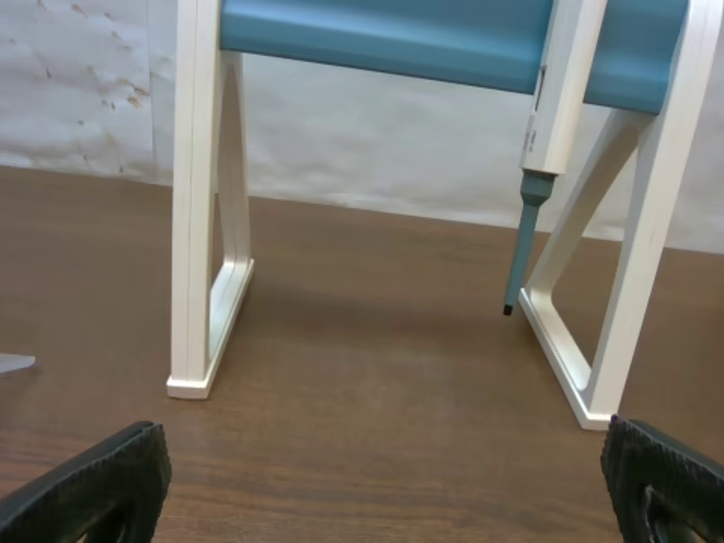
In this photo, of the point at (59, 73) and the point at (706, 404), the more distant one is the point at (59, 73).
Measured from the camera, the farther of the point at (5, 214) and the point at (555, 160) is the point at (5, 214).
The point at (325, 29) lies at roughly 273 mm from the camera.
In camera coordinates, the point at (579, 503) has a depth of 291 mm.
From the lens, the point at (412, 451) is about 312 mm away.
Measured point to point, the point at (325, 29) and the point at (706, 404) are 396 mm apart.
